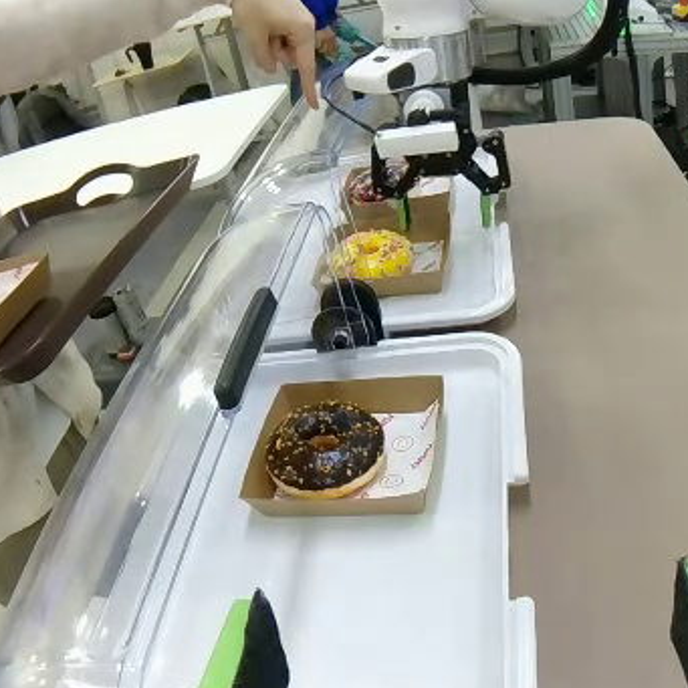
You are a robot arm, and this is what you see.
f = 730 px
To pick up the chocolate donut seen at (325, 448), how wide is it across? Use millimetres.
Approx. 92 mm

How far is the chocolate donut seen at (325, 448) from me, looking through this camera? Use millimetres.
Approx. 553 mm

